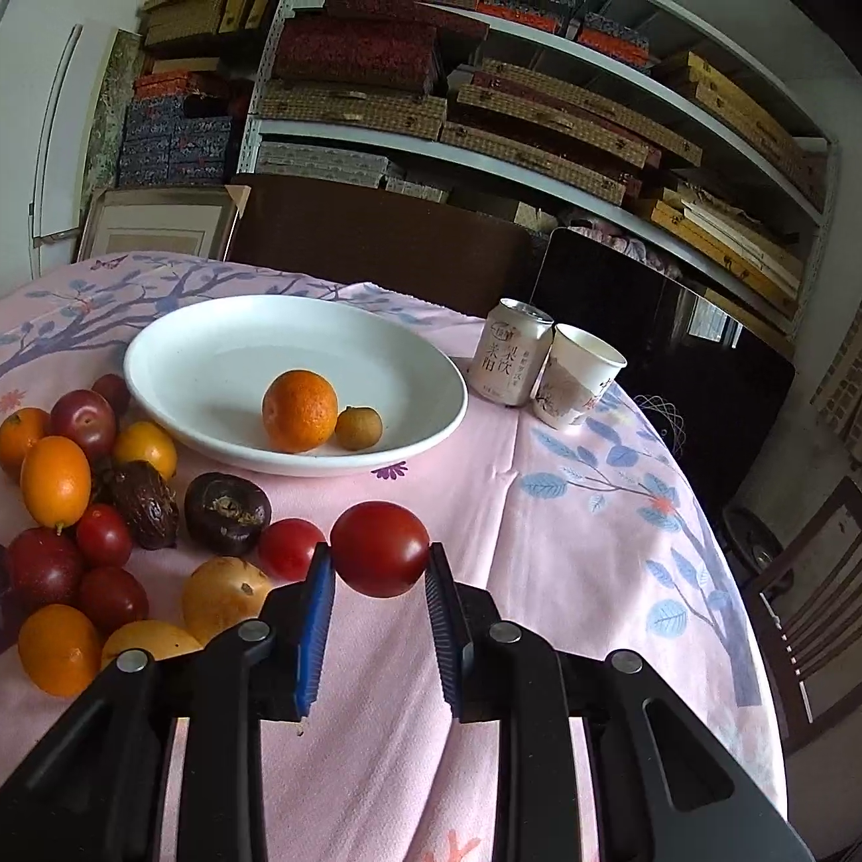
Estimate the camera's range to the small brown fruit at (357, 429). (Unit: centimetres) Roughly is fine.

It's roughly 25 centimetres from the lens.

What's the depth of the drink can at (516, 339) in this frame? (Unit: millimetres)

333 millimetres or so.

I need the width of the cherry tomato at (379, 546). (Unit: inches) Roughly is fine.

I'd say 1 inch.

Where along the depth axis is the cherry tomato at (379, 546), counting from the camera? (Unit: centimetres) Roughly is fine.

11 centimetres or so.

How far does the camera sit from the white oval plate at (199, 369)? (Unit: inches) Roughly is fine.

Around 12 inches.

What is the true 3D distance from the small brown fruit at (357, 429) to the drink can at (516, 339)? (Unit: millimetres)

Estimated: 179 millimetres.

